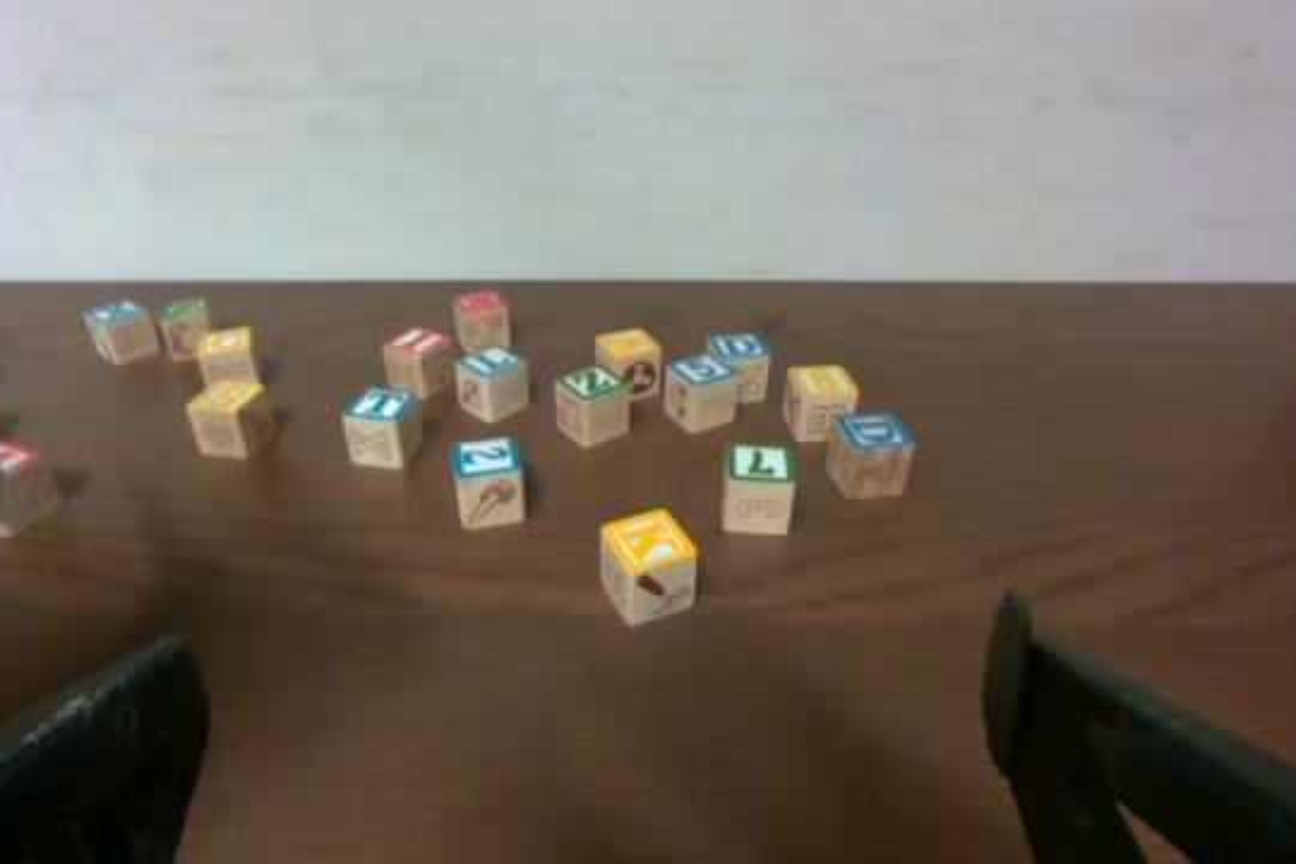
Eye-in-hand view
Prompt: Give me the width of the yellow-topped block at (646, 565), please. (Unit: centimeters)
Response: 4.3 centimeters.

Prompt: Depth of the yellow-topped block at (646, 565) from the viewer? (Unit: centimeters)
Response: 30.2 centimeters.

